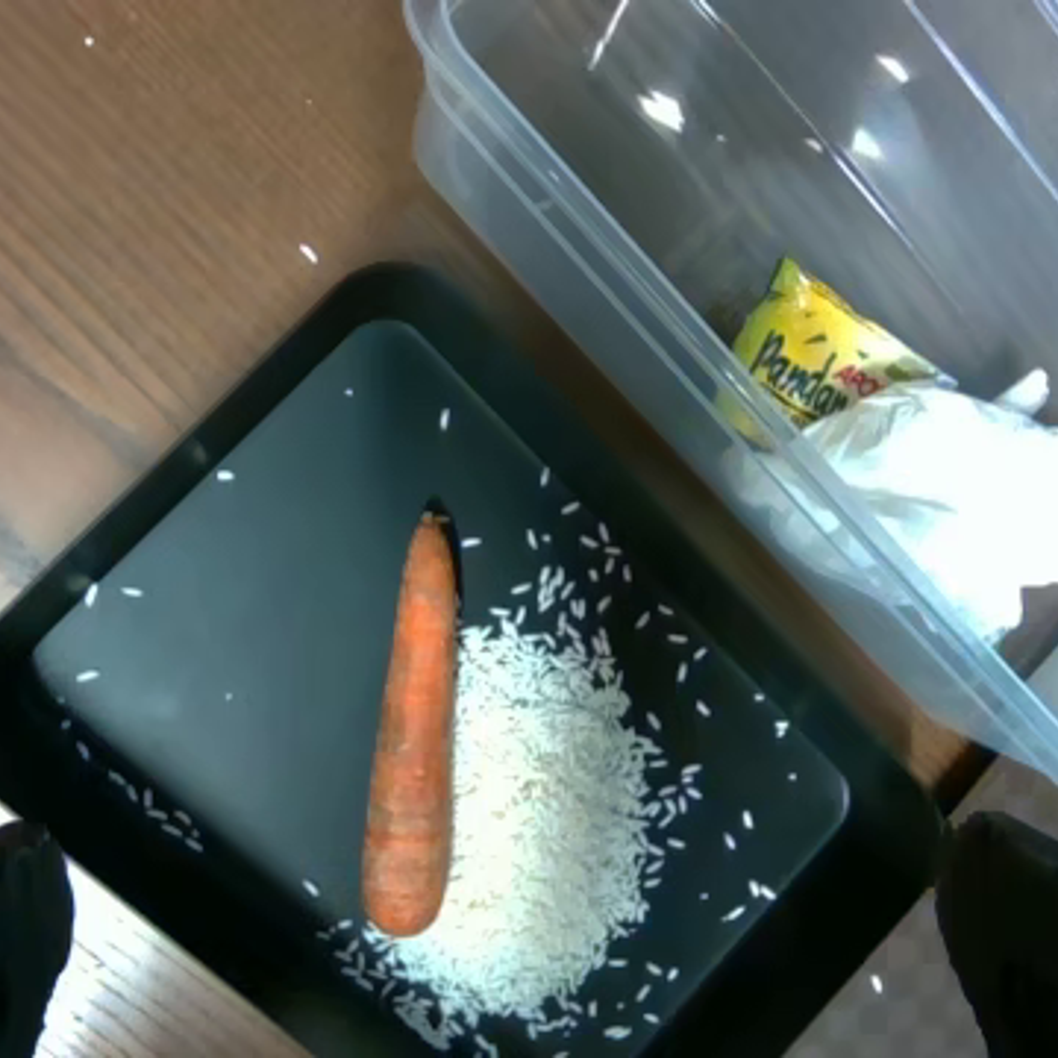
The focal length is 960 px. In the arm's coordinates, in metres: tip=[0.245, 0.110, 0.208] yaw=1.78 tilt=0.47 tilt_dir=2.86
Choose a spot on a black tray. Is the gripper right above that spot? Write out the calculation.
Black tray: at (392, 412)
Spot straight below the gripper: (334, 602)
Error right in the picture ≈ 0.018 m
Error up in the picture ≈ 0.061 m
Picture right, in the arm's axes = (cos(yaw), sin(yaw)) = (cos(1.78), sin(1.78)) = (-0.208, 0.978)
Picture up, in the arm's axes = (-sin(yaw), cos(yaw)) = (-0.978, -0.208)
Move = error right × picture right + error up × picture up = 0.018 × (-0.208, 0.978) + 0.061 × (-0.978, -0.208) = (-0.063, 0.005) m
Goal = tip + move = (0.245, 0.110) + (-0.063, 0.005) = (0.182, 0.115) m
Length of the move = √((-0.063)² + 0.005²) = 0.063 m
Lined up (within 0.02 m)? 0.063 ≥ 0.02, so no
